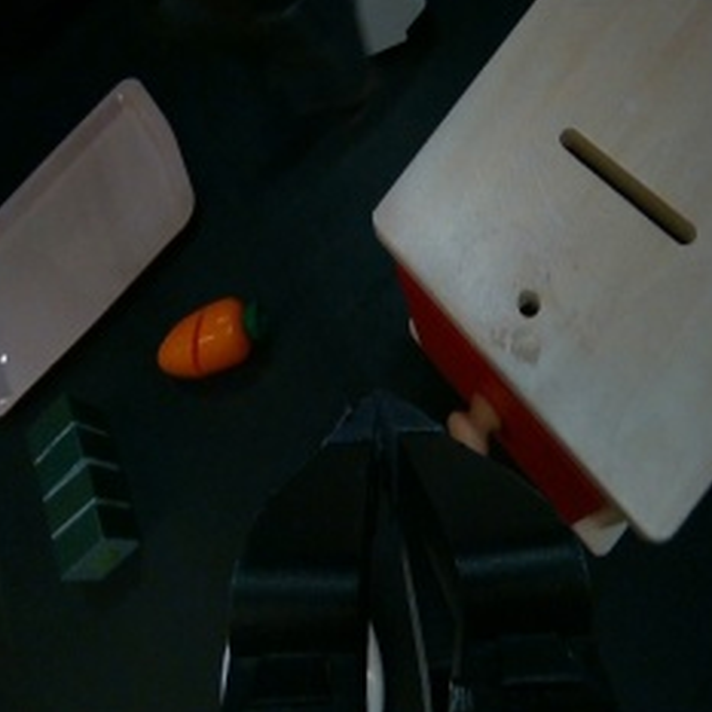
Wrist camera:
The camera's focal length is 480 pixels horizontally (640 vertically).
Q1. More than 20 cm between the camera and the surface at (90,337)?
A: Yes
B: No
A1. A

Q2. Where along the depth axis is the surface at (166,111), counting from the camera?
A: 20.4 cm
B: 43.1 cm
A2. B

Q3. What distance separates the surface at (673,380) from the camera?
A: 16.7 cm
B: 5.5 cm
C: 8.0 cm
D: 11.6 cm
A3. A

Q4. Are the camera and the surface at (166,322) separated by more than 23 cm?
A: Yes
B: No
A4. A

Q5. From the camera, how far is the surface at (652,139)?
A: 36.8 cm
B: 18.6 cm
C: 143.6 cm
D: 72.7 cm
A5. B

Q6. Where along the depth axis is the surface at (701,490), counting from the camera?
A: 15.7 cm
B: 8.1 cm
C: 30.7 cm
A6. A

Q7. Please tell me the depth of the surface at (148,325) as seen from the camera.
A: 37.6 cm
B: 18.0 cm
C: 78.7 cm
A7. A

